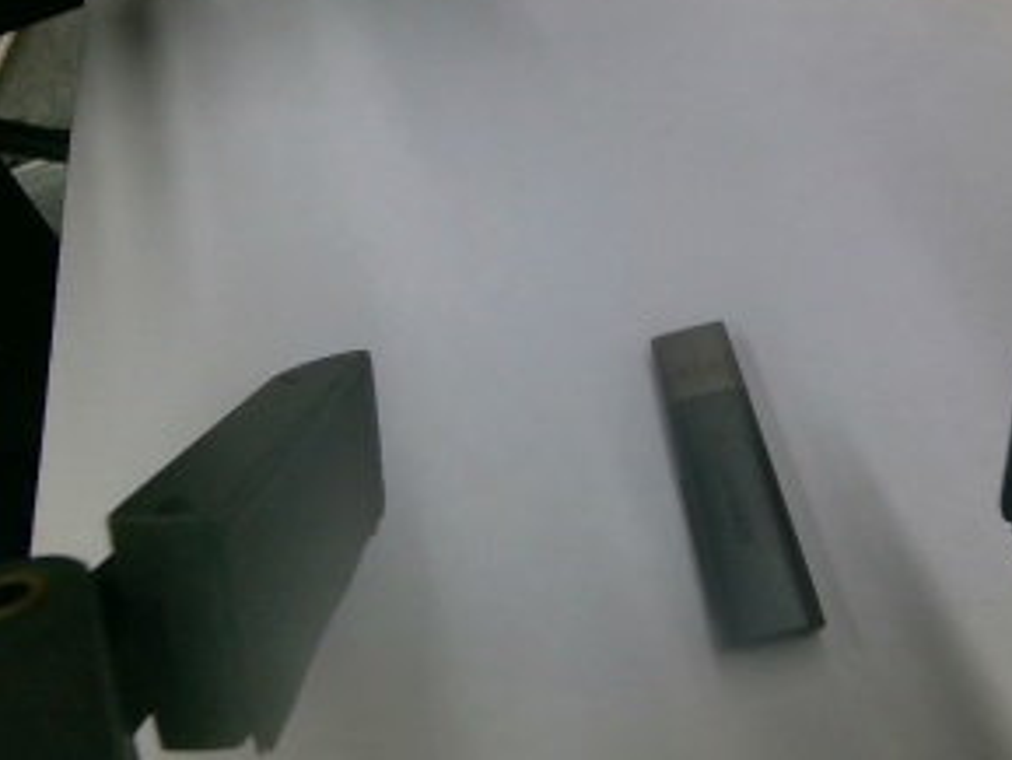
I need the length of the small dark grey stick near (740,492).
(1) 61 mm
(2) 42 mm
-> (1) 61 mm
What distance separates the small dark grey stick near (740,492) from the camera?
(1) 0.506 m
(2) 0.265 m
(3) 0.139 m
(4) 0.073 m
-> (3) 0.139 m
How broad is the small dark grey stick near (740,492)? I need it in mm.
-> 17 mm
